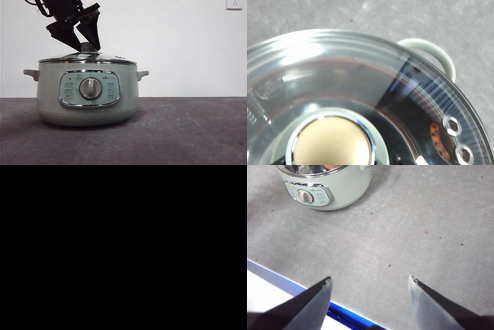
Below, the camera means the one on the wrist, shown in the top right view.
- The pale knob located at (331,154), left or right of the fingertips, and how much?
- The left-right offset of the pale knob located at (331,154) with respect to the end effector is 0.5 cm left.
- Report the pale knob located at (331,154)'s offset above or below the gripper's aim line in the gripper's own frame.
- Measured in the wrist cam image, the pale knob located at (331,154)'s vertical distance from the end effector's aim line is 1.2 cm up.
